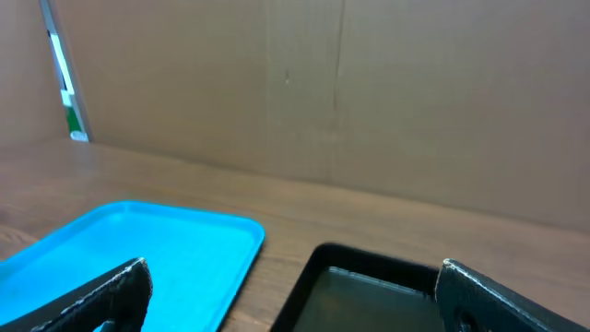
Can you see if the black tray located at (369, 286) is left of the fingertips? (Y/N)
N

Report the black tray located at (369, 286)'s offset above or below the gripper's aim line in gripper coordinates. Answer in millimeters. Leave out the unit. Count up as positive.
-218

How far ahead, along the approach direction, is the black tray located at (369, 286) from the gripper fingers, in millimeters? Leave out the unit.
202

